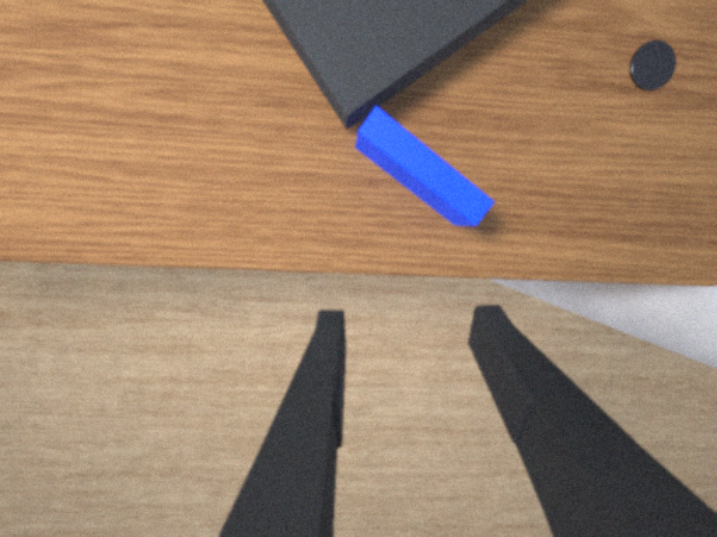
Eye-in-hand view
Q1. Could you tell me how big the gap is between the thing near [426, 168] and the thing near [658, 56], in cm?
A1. 11cm

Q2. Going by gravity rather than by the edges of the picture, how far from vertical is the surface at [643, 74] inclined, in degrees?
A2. 89 deg

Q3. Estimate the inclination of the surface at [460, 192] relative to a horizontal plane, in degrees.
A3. 0 deg

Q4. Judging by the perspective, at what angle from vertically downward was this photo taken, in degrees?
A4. 9 deg

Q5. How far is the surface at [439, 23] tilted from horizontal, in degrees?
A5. 0 deg

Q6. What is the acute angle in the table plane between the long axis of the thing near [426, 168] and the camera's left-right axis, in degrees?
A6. 36 deg

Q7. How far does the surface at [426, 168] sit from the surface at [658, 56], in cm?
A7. 16cm

